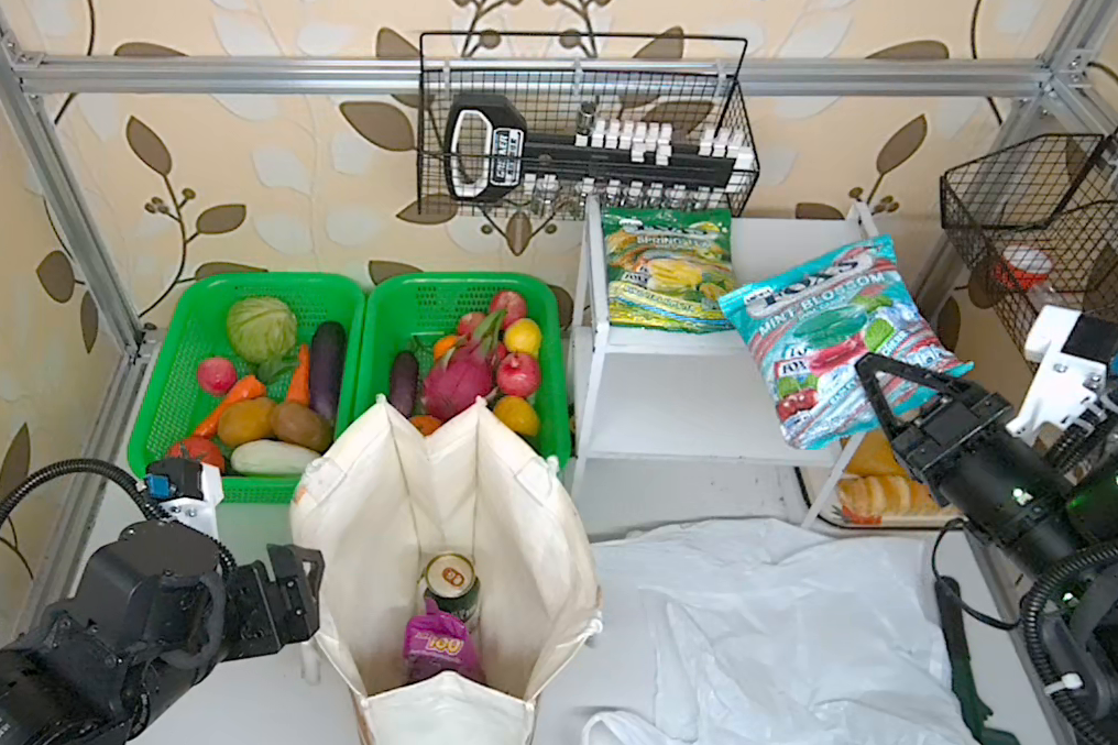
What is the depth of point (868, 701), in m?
0.849
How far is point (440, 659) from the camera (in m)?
0.780
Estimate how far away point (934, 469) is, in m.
0.510
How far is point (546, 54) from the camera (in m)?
0.928
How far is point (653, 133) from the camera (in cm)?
82.5
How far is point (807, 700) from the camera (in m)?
0.872
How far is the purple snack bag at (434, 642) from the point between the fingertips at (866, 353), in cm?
45.9
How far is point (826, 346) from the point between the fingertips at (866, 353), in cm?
2.7
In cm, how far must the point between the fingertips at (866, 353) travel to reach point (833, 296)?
5.8
